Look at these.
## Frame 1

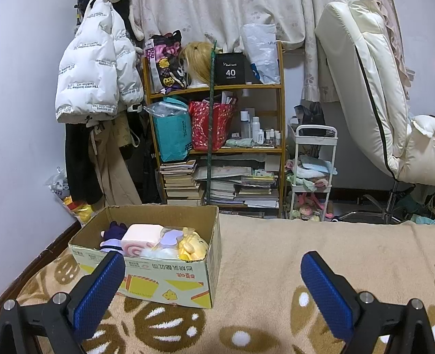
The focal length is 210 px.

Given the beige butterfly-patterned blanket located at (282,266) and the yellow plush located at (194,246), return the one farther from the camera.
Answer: The beige butterfly-patterned blanket, it's more distant.
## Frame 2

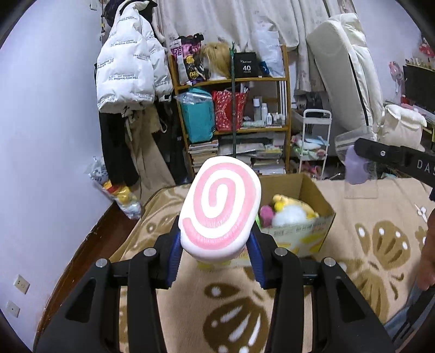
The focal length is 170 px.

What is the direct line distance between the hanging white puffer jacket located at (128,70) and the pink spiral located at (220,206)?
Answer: It comes to 74.8 cm.
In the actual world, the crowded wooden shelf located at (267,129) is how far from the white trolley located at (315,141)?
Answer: That's roughly 32.1 cm.
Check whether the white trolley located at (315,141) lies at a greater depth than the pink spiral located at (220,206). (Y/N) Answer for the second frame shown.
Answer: Y
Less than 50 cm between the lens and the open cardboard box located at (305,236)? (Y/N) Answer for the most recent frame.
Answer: Y
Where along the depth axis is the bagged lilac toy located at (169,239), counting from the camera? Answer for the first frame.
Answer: Looks like 30.6 cm.
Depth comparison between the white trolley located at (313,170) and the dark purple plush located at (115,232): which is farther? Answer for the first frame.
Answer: the white trolley
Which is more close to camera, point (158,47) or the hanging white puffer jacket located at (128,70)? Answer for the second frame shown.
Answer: The hanging white puffer jacket located at (128,70) sits closer.
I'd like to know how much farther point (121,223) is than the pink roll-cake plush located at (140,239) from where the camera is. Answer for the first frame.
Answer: Just about 6.9 cm.
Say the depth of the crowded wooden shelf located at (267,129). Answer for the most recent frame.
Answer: Looks like 97.8 cm.
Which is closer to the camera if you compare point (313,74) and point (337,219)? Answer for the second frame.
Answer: Closer: point (337,219)
